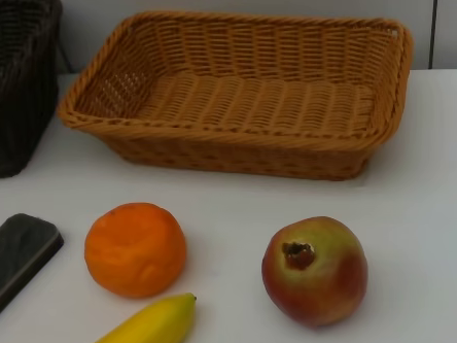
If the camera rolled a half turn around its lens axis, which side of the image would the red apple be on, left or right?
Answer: left
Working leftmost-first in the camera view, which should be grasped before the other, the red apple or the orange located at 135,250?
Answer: the orange
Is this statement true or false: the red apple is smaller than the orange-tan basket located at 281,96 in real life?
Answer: true
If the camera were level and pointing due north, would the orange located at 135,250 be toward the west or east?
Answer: west
